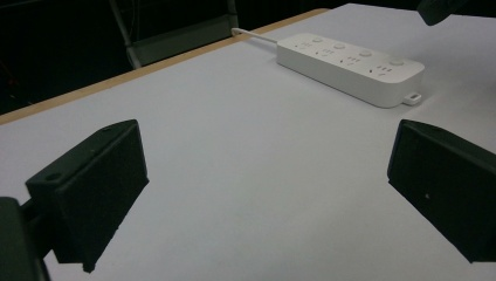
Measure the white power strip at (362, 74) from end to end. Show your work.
True span ≈ 19.8 cm
Opposite edges: (277, 52), (416, 89)
Apparent span = √((416 - 277)² + (89 - 52)²) = 144 px
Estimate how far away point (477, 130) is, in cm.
23.7
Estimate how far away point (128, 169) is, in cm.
8.0
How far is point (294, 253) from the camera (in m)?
0.17
